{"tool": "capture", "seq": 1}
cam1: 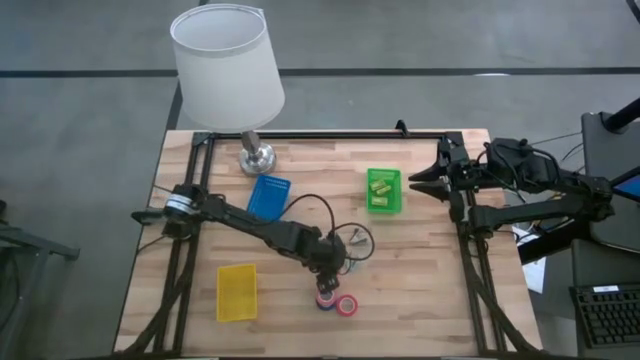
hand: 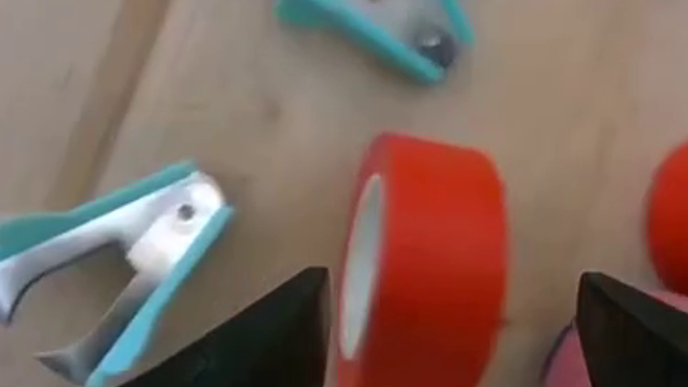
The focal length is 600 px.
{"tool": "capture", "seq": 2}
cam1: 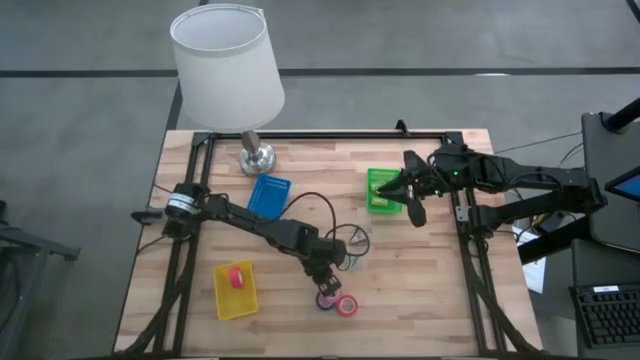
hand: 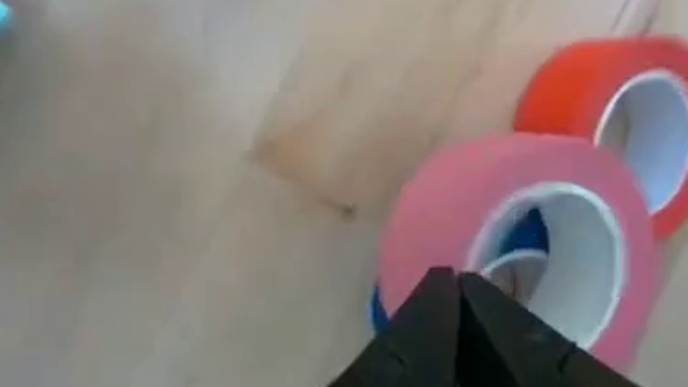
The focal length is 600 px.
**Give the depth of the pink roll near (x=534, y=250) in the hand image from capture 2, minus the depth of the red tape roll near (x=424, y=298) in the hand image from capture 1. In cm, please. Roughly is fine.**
4 cm

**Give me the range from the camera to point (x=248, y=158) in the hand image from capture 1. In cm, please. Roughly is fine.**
About 17 cm

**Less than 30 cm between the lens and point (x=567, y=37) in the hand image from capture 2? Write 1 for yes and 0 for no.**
1

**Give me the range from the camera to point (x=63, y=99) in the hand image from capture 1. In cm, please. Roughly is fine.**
About 16 cm

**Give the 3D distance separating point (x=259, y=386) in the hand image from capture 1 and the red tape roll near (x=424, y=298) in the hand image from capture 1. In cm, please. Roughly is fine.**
About 5 cm

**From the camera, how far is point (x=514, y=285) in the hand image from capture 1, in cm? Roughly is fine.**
About 18 cm

